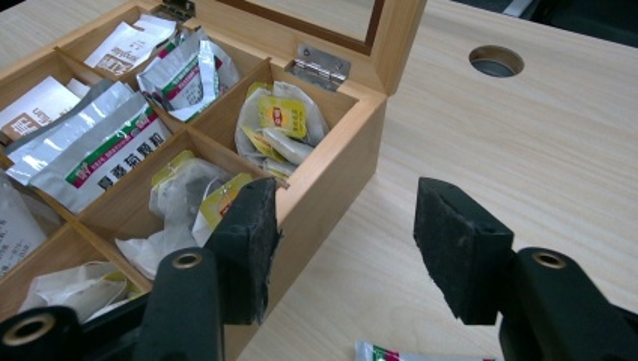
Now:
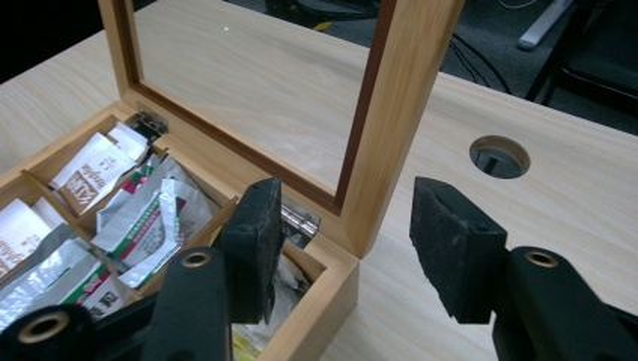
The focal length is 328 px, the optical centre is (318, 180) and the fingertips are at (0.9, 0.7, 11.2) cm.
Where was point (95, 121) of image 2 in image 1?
[120, 10]
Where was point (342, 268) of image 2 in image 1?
[371, 101]
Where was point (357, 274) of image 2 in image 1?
[383, 112]
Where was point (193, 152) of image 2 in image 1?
[222, 30]
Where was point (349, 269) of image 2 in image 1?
[377, 103]
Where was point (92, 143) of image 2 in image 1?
[119, 31]
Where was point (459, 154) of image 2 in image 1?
[460, 59]
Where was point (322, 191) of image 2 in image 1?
[352, 39]
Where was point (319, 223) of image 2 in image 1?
[349, 68]
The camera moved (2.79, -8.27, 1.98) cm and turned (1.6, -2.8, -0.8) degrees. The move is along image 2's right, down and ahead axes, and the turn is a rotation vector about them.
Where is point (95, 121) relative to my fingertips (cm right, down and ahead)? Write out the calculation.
Same point in image 1: (120, 10)
Lens distortion: small
Without the rotation = (120, 10) rotated by (-1.6, 2.8, 0.8) degrees = (146, 23)
Parallax in y = 23 - 121 = -98 px
Pixels from centre = 23 - 180 = -157 px
Depth = (focal length * move down - pixels from centre * move ahead) / parallax = (328 * (-8.27) - (-157) * 1.98) / (-98) = (-2712.56 - (-310.86)) / (-98) = -2401.7 / (-98) = 24.5 cm
Right of the camera: about -16.8 cm
Down from the camera: about -4.5 cm
Offset = (right, down, depth) - fingertips = (-16.8, -4.5, 24.5) - (0.9, 0.7, 11.2) = (-17.7, -5.2, 13.3) cm
Between the fingers? no
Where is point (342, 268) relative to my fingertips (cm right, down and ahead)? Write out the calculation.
Same point in image 1: (371, 101)
Lens distortion: small
Without the rotation = (371, 101) rotated by (-1.6, 2.8, 0.8) degrees = (388, 111)
Parallax in y = 111 - 268 = -157 px
Pixels from centre = 111 - 180 = -69 px
Depth = (focal length * move down - pixels from centre * move ahead) / parallax = (328 * (-8.27) - (-69) * 1.98) / (-157) = (-2712.56 - (-136.62)) / (-157) = -2575.94 / (-157) = 16.4 cm
Right of the camera = (x - centre x) * depth / focal length = (342 - 318) * 16.4 / 328 = 1.2 cm
Down from the camera = (y - centre y) * depth / focal length = (268 - 180) * 16.4 / 328 = 4.4 cm
Offset = (right, down, depth) - fingertips = (1.2, 4.4, 16.4) - (0.9, 0.7, 11.2) = (0.3, 3.7, 5.2) cm
Between the fingers? no
